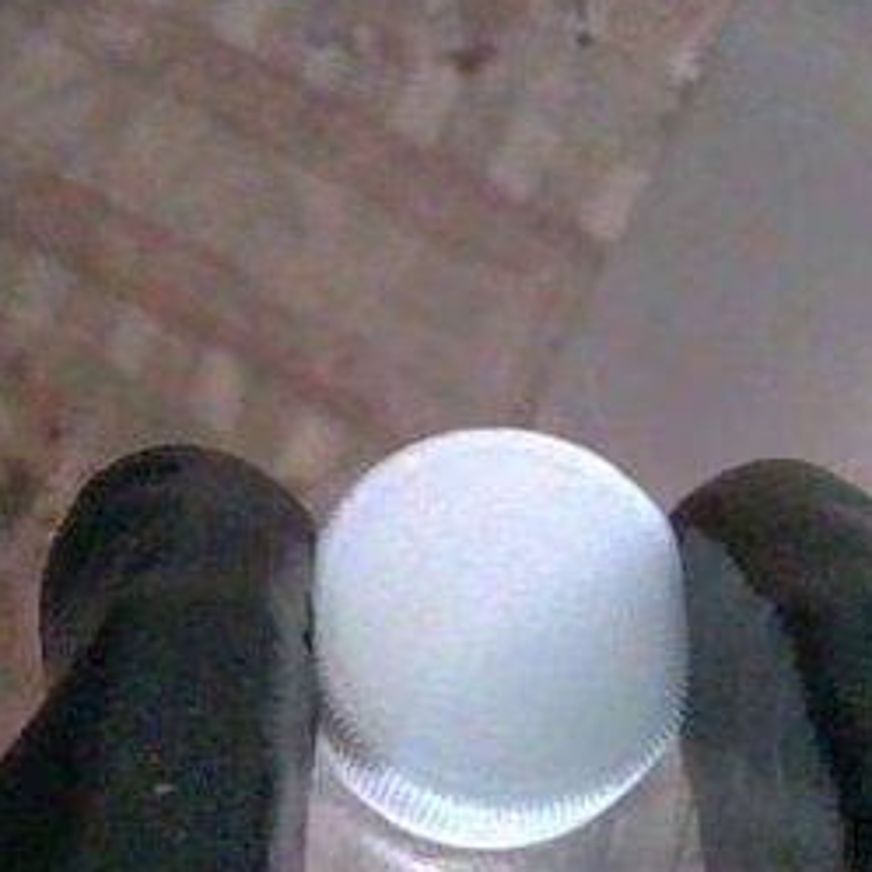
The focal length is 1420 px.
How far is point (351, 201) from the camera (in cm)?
68.9
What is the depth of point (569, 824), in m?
0.096
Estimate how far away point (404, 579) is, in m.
0.096
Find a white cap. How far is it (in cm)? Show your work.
Location: (499, 579)
Endpoints: (500, 432), (500, 845)
Apparent span = 845 - 432 = 413 px
Physical span ≈ 2.8 cm
Distance = focal length × physical span / apparent span = 1420 × 2.8 / 413 = 9.6 cm
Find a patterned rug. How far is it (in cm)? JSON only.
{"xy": [239, 127], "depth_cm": 69.7}
